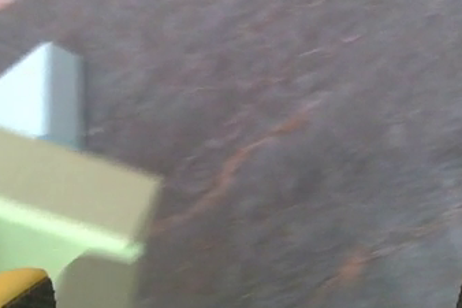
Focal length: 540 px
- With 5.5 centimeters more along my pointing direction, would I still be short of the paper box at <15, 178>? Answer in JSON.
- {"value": true}
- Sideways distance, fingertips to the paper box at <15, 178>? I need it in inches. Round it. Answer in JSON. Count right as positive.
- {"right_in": -4}
